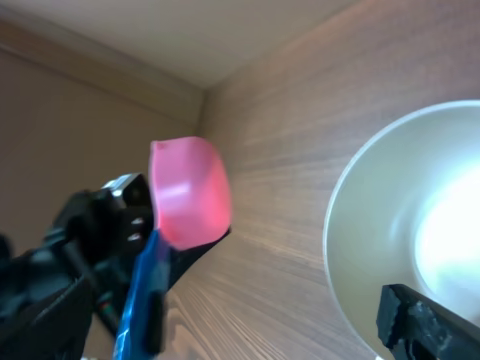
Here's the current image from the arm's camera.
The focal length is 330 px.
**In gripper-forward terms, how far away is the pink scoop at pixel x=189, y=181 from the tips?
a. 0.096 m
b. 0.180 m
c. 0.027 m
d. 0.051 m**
a.

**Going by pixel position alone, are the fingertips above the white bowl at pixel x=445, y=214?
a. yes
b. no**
b.

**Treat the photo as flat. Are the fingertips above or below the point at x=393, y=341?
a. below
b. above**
b.

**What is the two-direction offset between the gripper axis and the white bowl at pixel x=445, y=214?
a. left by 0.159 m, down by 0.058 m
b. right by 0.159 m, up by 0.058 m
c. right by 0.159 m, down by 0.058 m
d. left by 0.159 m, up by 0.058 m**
c.

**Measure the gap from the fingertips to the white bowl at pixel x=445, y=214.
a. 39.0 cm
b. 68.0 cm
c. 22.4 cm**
c.

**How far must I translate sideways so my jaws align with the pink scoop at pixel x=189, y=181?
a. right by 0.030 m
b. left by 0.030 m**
b.

